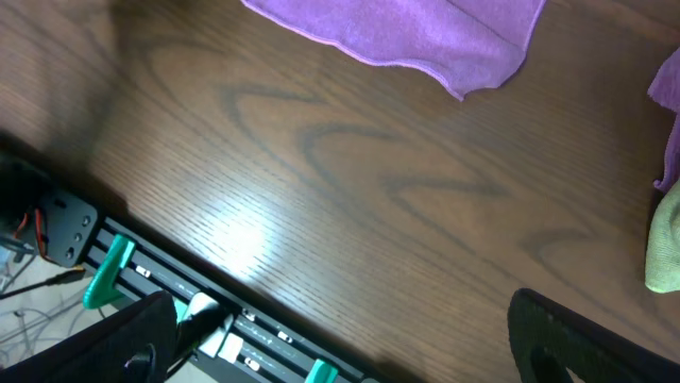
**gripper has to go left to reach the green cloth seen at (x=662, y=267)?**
nope

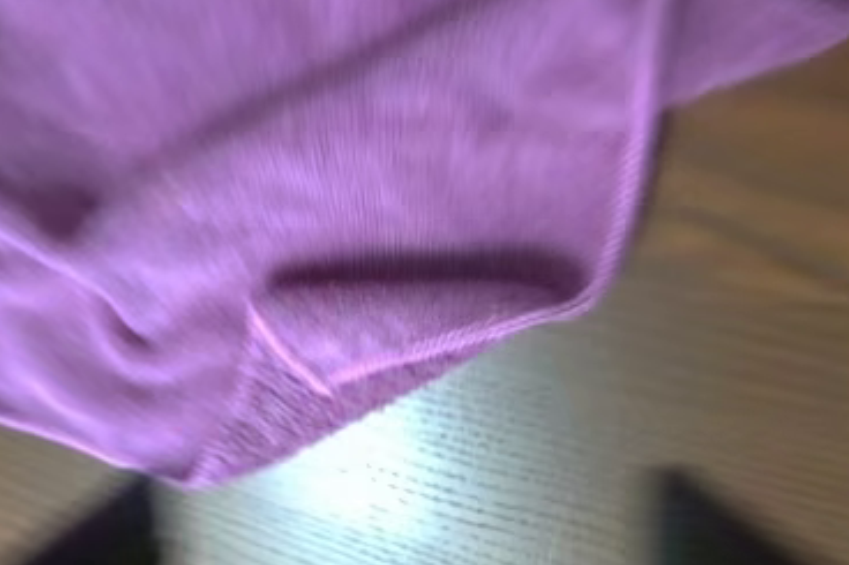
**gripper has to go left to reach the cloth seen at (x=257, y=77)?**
yep

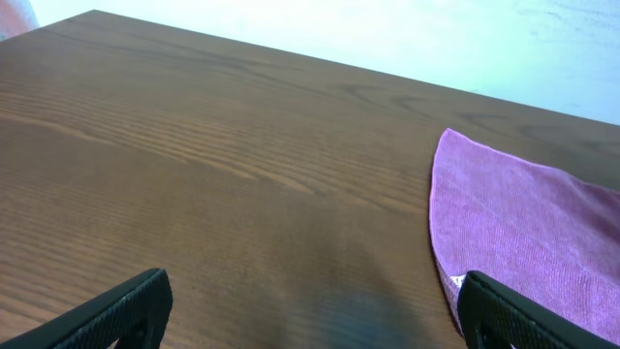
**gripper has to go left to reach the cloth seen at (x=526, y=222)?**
nope

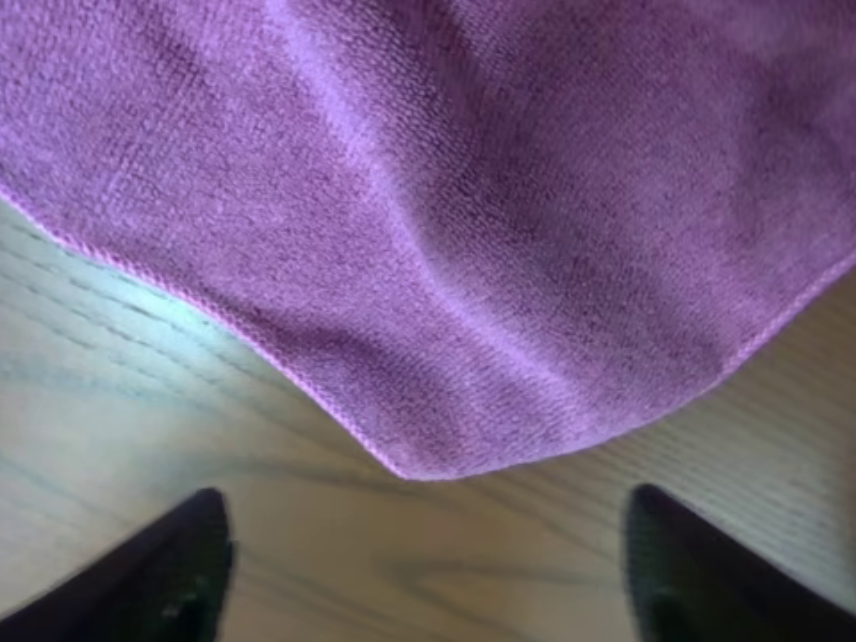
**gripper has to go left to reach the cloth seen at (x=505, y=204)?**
nope

